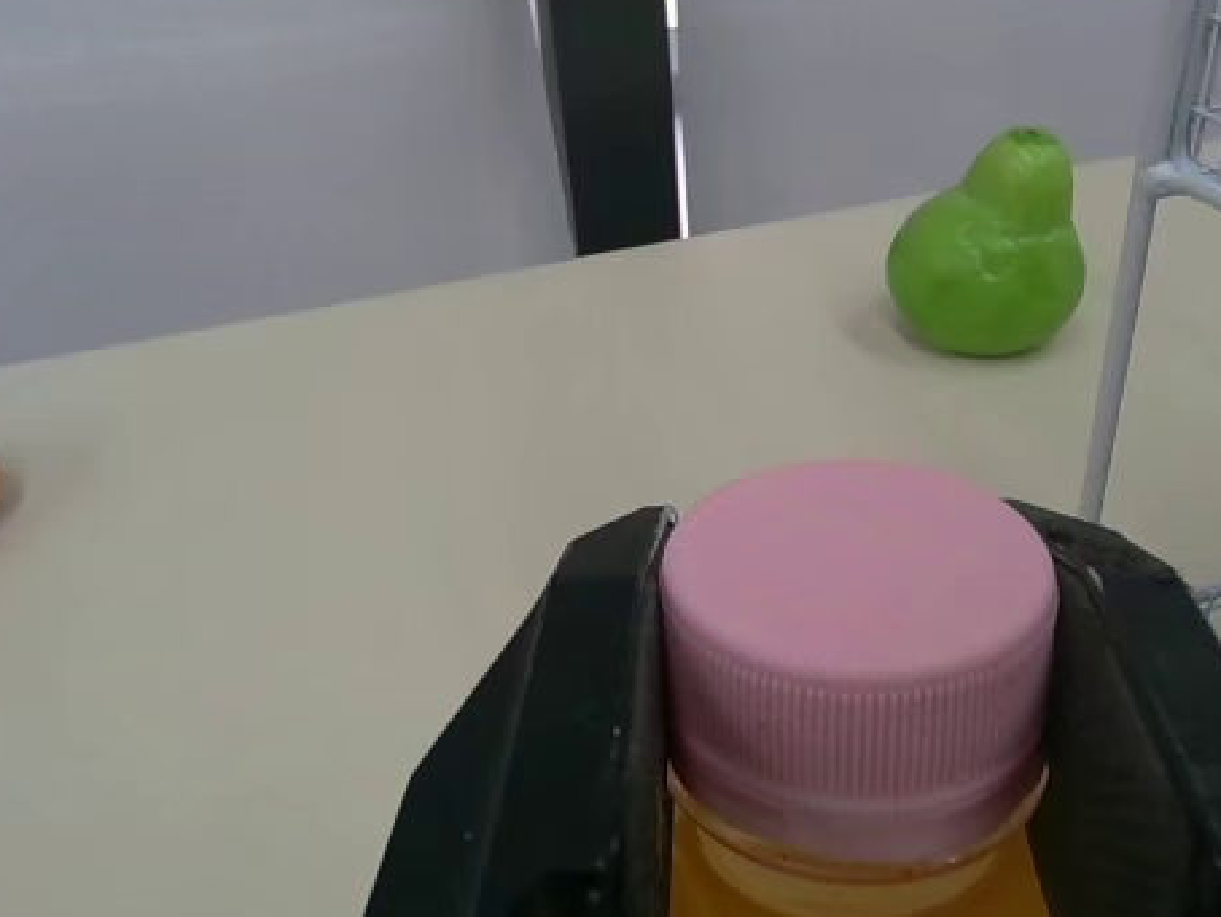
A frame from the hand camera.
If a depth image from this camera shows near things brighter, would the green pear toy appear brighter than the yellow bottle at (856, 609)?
no
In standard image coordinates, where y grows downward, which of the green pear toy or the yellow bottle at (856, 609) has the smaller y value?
the green pear toy
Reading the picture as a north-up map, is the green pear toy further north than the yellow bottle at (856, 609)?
yes
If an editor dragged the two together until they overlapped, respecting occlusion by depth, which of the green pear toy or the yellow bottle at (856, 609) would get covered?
the green pear toy
